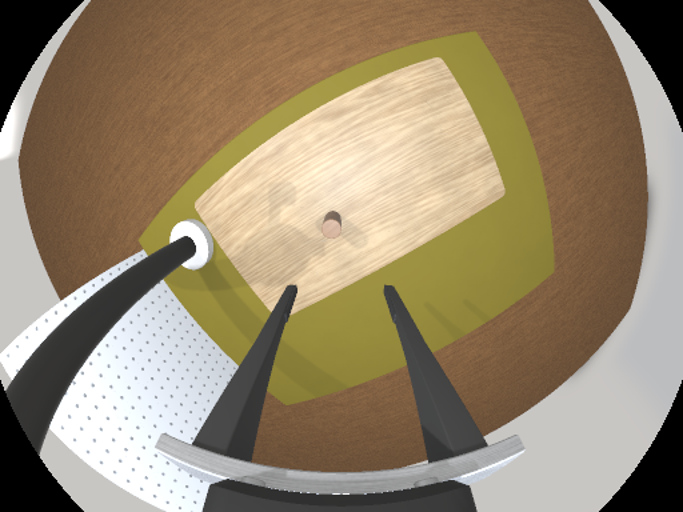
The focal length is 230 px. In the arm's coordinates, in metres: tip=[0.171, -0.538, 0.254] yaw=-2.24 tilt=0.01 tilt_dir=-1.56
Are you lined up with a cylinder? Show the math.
Cylinder: at (331, 224)
Spot straight below the gripper: (339, 226)
Offset right in the image: about -0.010 m
Offset up in the image: about 0.002 m
Image right, in the arm's axes = (cos(yaw), sin(yaw)) = (cos(-2.24), sin(-2.24)) = (-0.620, -0.784)
Image up, in the arm's axes = (-sin(yaw), cos(yaw)) = (0.784, -0.620)
Move = offset right * image right + offset up * image up = -0.010 * (-0.620, -0.784) + 0.002 * (0.784, -0.620) = (0.008, 0.007) m
Target = tip + move = (0.171, -0.538) + (0.008, 0.007) = (0.179, -0.531) m
Distance to move = sqrt(0.008^2 + 0.007^2) = 0.011 m
Lined up (within 0.02 m)? 0.011 < 0.02, so yes
